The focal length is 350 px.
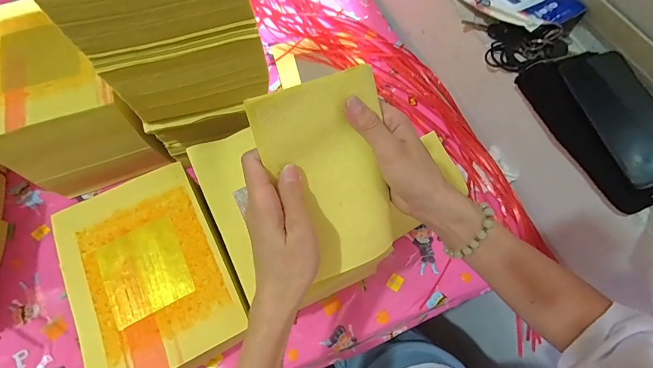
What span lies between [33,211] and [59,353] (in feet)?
0.693

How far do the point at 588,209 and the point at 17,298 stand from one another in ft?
2.370

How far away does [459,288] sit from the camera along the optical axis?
49.5 centimetres

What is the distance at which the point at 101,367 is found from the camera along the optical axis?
0.345 m

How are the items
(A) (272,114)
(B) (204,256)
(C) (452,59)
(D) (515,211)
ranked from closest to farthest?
(A) (272,114) < (B) (204,256) < (D) (515,211) < (C) (452,59)

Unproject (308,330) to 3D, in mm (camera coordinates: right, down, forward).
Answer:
(-22, 186, 440)

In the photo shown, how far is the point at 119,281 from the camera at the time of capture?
384 millimetres

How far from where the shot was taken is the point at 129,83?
355mm

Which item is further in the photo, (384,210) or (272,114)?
(384,210)

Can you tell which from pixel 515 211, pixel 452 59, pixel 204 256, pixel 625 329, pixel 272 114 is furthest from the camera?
pixel 452 59

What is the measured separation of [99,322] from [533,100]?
0.554 metres

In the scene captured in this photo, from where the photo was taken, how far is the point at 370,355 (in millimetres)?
575

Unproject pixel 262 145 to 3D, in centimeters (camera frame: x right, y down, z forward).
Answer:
(-5.0, -3.0, 27.1)

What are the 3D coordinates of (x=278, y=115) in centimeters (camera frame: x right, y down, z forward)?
(-3.7, -5.3, 26.9)

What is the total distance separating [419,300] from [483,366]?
54.8 cm

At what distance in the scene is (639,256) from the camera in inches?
14.78

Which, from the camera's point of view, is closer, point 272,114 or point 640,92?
point 272,114

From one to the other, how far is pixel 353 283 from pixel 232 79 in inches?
11.88

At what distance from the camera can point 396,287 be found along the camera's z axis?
1.517ft

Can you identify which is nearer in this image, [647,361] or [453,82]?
[647,361]

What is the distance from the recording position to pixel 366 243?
0.307 meters

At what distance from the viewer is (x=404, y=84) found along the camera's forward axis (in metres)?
0.607

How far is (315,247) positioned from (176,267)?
8.45 inches
